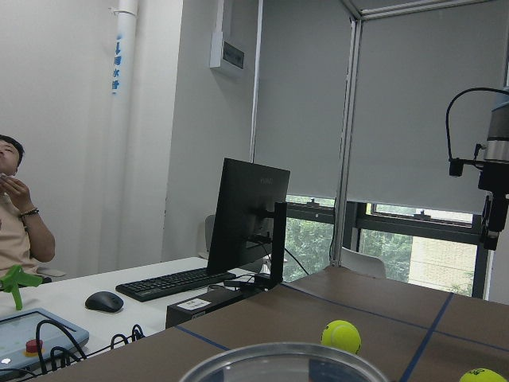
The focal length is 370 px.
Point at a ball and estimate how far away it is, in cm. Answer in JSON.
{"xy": [339, 334], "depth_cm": 62.4}
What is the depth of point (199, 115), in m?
2.54
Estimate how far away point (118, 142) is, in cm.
240.6
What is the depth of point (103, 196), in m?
2.46
